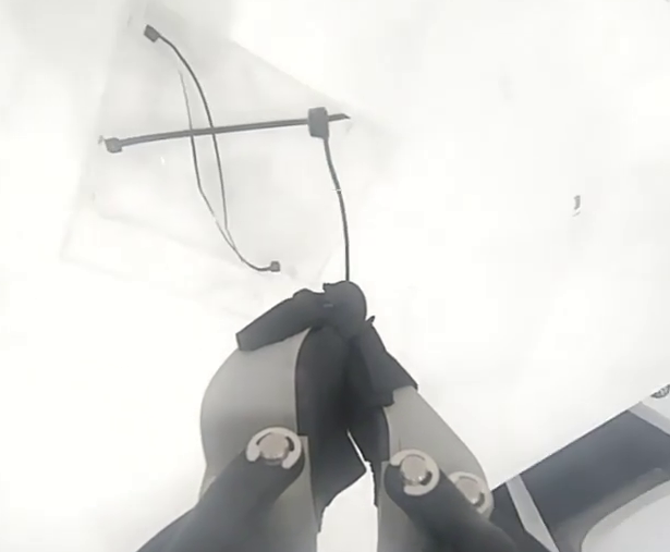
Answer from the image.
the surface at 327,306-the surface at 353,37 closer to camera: The surface at 327,306
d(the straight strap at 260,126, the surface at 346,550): 345mm
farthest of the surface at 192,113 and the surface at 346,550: The surface at 346,550
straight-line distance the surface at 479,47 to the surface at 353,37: 55mm
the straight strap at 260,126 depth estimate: 215mm
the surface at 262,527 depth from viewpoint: 77mm
